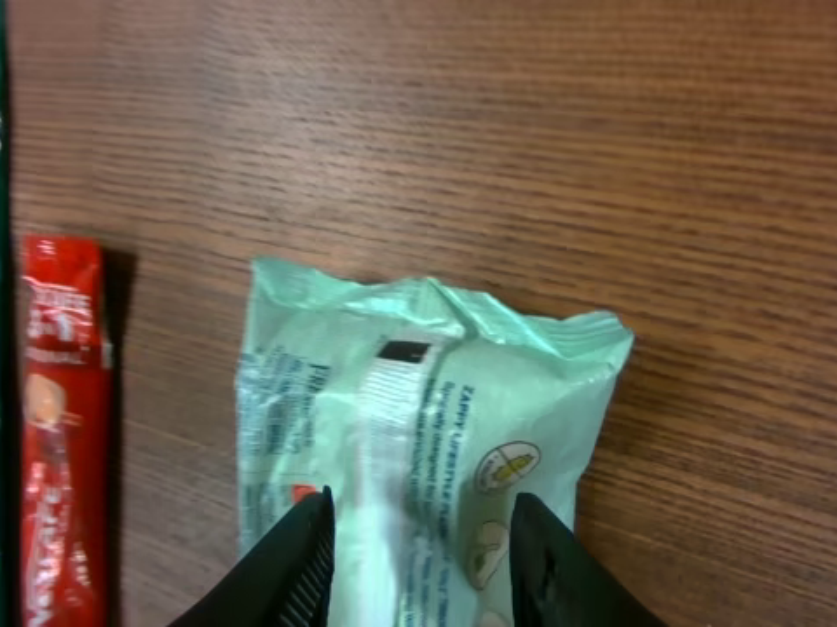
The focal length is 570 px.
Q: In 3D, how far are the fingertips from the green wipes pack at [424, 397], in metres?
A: Distance is 0.020 m.
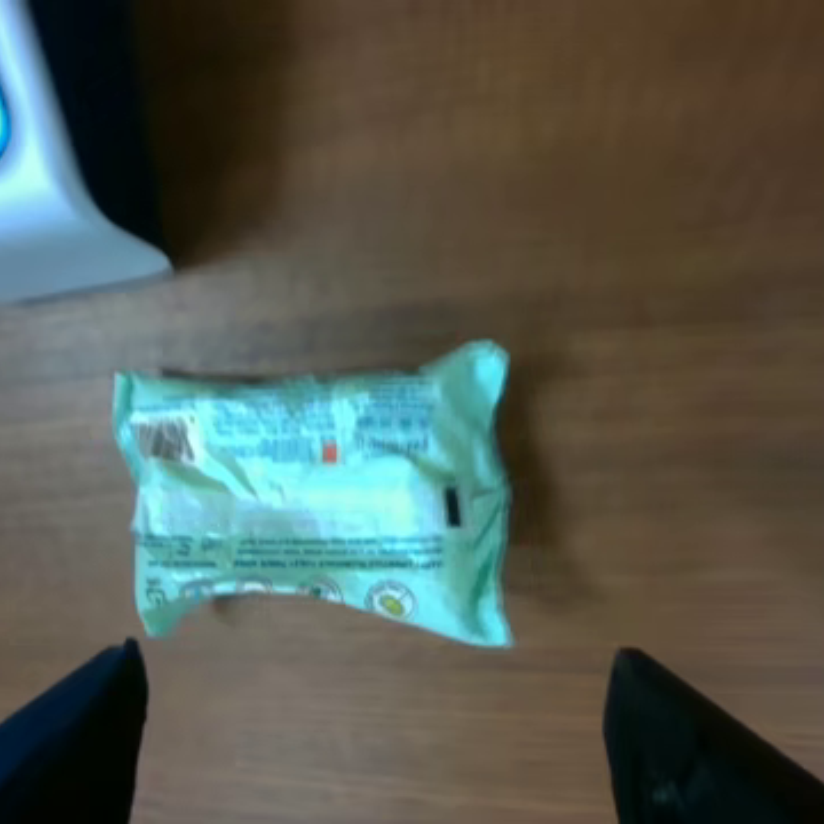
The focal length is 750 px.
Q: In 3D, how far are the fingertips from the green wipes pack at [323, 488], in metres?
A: Distance is 0.109 m.
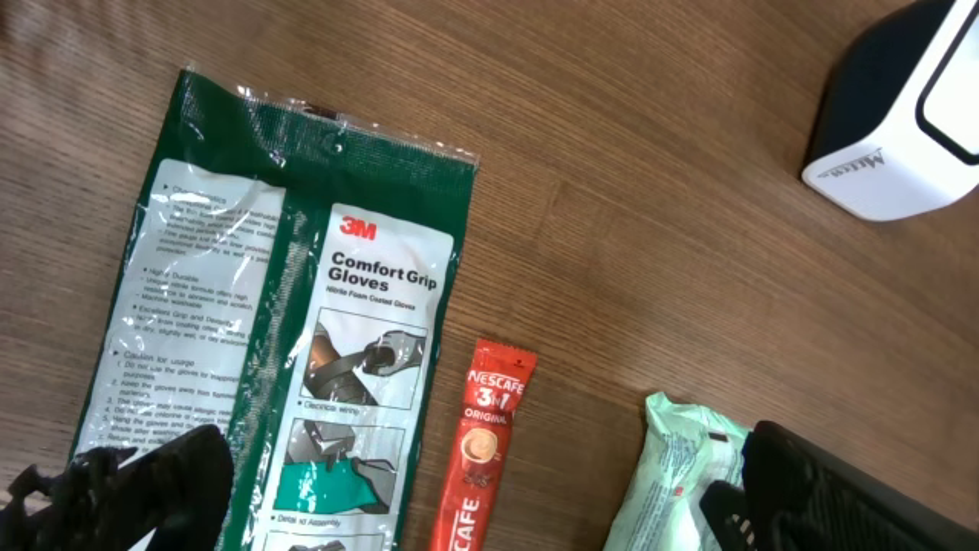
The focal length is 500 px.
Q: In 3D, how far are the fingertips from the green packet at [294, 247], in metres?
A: Distance is 0.151 m.
